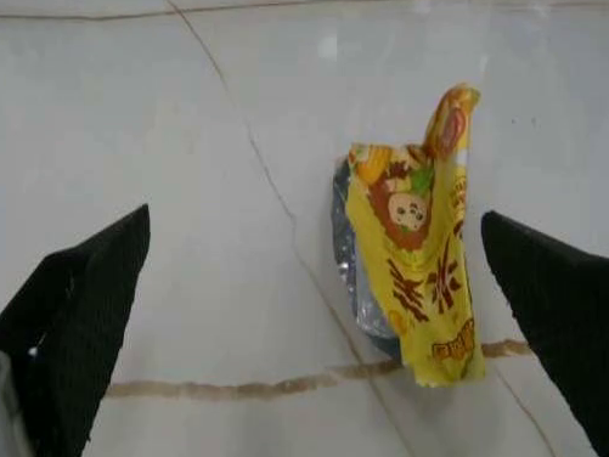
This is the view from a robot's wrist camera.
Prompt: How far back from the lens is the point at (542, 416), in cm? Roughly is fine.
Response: 15 cm.

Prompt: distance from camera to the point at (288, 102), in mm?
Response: Approximately 264 mm.

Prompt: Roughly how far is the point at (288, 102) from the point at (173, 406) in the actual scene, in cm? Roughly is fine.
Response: About 17 cm.

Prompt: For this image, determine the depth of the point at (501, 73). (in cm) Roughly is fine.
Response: 27 cm from the camera.

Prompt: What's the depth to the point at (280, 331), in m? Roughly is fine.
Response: The point at (280, 331) sits about 0.17 m away.

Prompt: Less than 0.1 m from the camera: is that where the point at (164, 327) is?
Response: no

